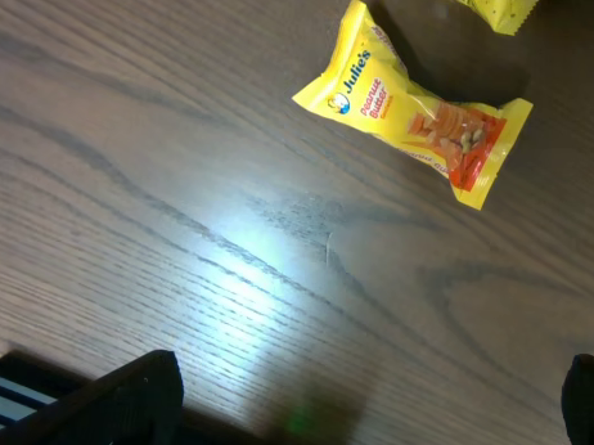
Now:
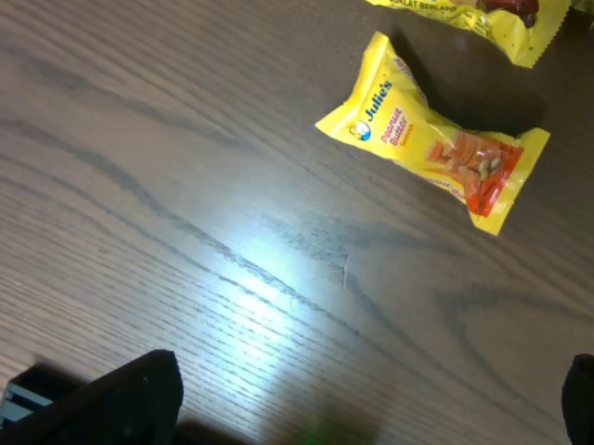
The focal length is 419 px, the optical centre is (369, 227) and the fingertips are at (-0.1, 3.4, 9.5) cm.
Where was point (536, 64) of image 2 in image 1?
[518, 32]
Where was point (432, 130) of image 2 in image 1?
[413, 101]
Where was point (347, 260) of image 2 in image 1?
[329, 238]
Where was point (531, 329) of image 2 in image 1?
[515, 303]
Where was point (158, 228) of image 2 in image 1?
[133, 208]
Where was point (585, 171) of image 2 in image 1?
[568, 143]
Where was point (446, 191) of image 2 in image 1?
[428, 165]
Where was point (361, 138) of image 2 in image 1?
[340, 111]
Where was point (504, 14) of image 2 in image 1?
out of view
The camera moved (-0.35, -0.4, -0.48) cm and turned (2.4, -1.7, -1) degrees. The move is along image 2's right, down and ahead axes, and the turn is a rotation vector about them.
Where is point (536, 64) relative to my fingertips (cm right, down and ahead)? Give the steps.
Same point in image 1: (518, 32)
Lens distortion: small
Corrected for the turn = (518, 32) rotated by (-2.4, 1.7, 1) degrees = (533, 54)
Parallax in y = 54 - 64 = -10 px
Pixels from centre = 54 - 227 = -173 px
Depth = (focal length * move down - pixels from centre * move ahead) / parallax = (419 * (-0.4) - (-173) * (-0.48)) / (-10) = (-167.6 - 83.04) / (-10) = -250.64 / (-10) = 25.1 cm
Right of the camera = (x - centre x) * depth / focal length = (536 - 369) * 25.1 / 419 = 10.0 cm
Down from the camera = (y - centre y) * depth / focal length = (64 - 227) * 25.1 / 419 = -9.8 cm
Offset = (right, down, depth) - fingertips = (10.0, -9.8, 25.1) - (-0.1, 3.4, 9.5) = (10.1, -13.2, 15.6) cm
If I closed now, would that point be between the fingertips? no
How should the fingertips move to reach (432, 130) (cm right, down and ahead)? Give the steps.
Same point in image 1: (413, 101)
Lens distortion: small
Corrected for the turn = (413, 101) rotated by (-2.4, 1.7, 1) degrees = (427, 120)
Parallax in y = 120 - 130 = -10 px
Pixels from centre = 120 - 227 = -107 px
Depth = (focal length * move down - pixels from centre * move ahead) / parallax = (419 * (-0.4) - (-107) * (-0.48)) / (-10) = (-167.6 - 51.36) / (-10) = -218.96 / (-10) = 21.9 cm
Right of the camera = (x - centre x) * depth / focal length = (432 - 369) * 21.9 / 419 = 3.3 cm
Down from the camera = (y - centre y) * depth / focal length = (130 - 227) * 21.9 / 419 = -5.1 cm
Offset = (right, down, depth) - fingertips = (3.3, -5.1, 21.9) - (-0.1, 3.4, 9.5) = (3.4, -8.5, 12.4) cm
If I closed now, would that point be between the fingertips? no
